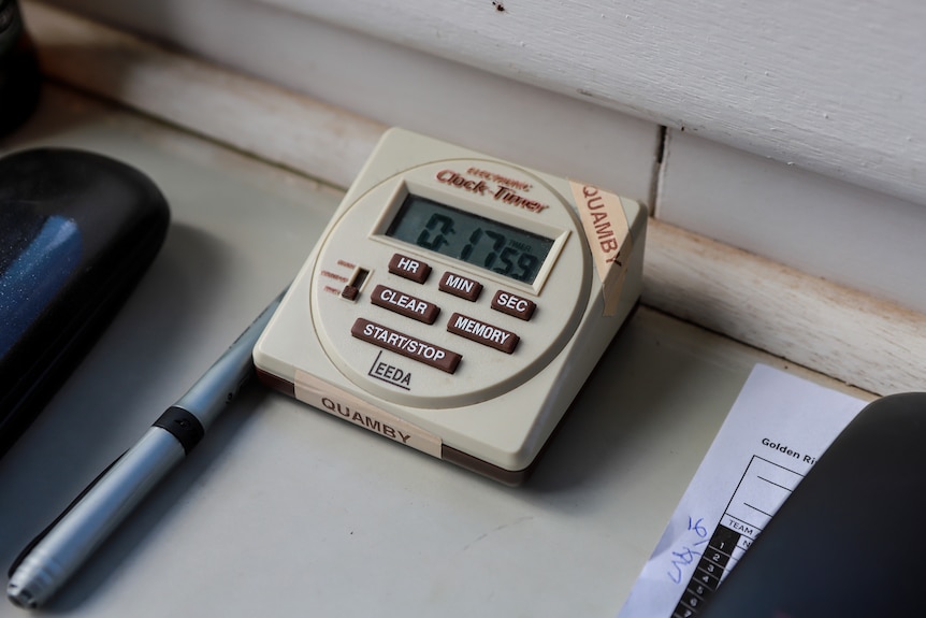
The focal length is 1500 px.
- the masking tape strip @ (363, 414) camera depth: 38.8 cm
- lens-to-digital clock timer distance: 38.8 cm
- measured depth of the timer lcd display: 40.1 cm
